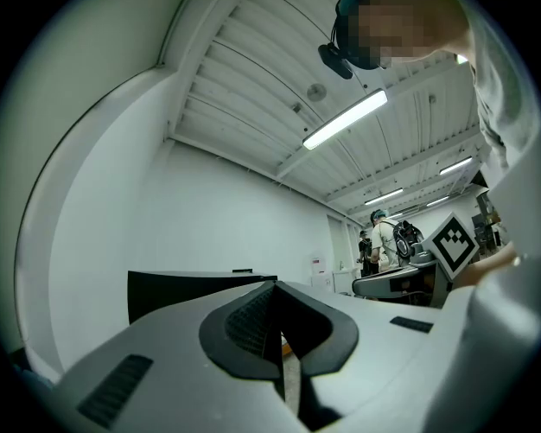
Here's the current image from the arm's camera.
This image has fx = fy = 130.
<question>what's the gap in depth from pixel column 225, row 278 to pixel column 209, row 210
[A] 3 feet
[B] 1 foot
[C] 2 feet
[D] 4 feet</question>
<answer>D</answer>
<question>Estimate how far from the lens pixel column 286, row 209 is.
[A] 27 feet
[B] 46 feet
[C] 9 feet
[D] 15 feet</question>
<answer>C</answer>
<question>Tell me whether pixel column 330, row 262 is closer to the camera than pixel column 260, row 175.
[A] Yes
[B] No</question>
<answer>B</answer>
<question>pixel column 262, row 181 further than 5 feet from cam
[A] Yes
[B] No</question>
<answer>A</answer>
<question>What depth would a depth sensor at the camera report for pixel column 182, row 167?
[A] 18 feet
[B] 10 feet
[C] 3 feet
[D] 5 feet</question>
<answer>D</answer>
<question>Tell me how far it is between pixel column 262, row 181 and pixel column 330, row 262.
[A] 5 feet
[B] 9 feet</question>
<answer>B</answer>
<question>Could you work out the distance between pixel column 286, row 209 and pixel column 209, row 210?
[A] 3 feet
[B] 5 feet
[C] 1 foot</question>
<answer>B</answer>
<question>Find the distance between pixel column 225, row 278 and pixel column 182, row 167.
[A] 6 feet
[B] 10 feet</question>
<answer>A</answer>
